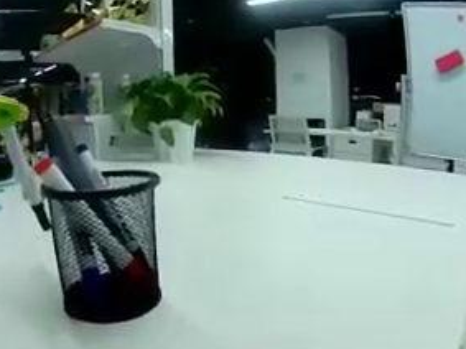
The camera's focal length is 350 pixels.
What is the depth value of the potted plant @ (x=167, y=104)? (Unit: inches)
The depth is 41.2 inches.
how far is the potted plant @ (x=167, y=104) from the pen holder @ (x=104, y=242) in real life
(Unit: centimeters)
Close to 88.7 centimeters.
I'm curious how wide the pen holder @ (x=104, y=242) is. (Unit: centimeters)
7.3 centimeters
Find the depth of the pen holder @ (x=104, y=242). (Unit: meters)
Close to 0.225 meters.
